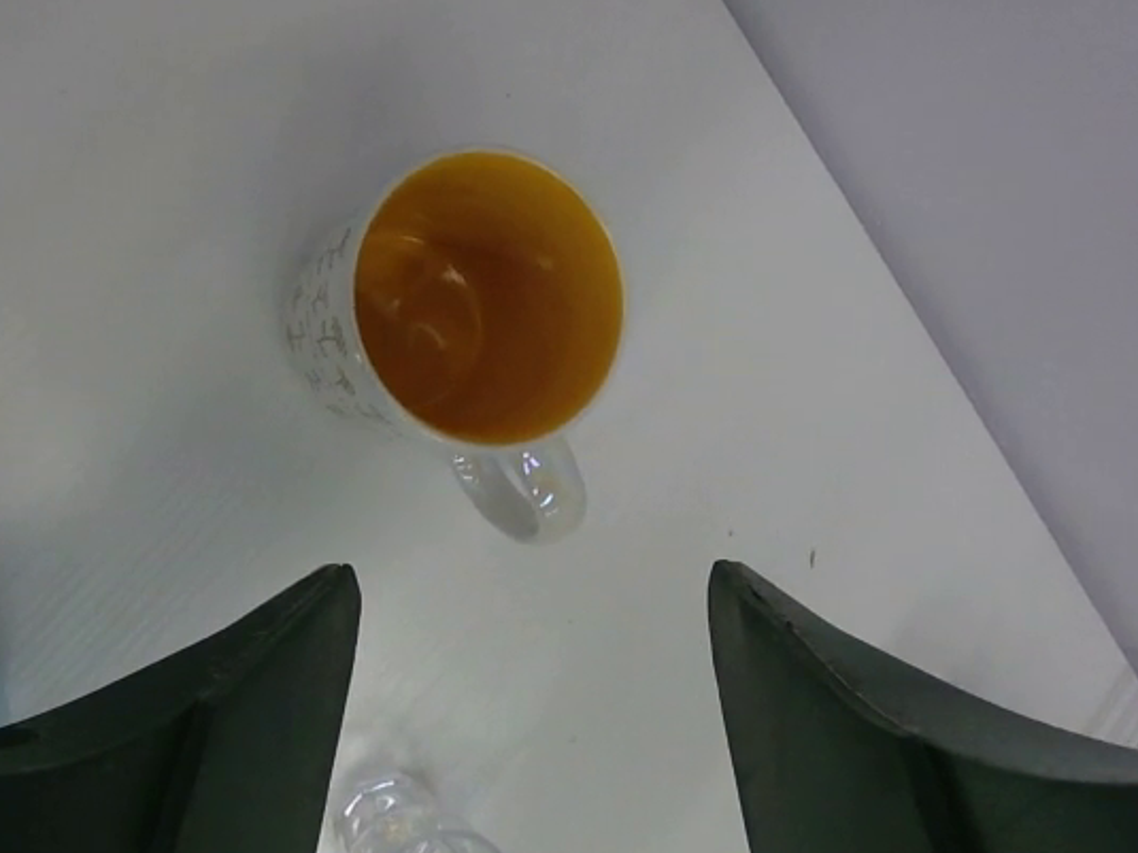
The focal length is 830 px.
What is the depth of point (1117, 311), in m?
0.380
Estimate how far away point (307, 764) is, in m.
0.118
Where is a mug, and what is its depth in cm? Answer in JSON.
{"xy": [456, 318], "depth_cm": 35.0}
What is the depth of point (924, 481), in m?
0.479
